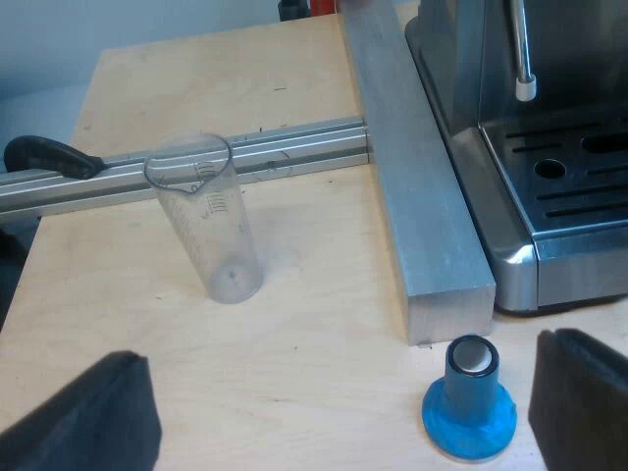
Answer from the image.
Q1. distance camera the point at (488, 243)
Tell me briefly.
A1. Around 349 millimeters.

Q2. camera to the aluminium rail near (294, 151) distance pls
Tell me briefly.
A2. 489 millimeters from the camera.

Q3. Estimate how far from the lens the espresso machine near (559, 197) is. Tell me briefly.
A3. It's roughly 365 millimeters from the lens.

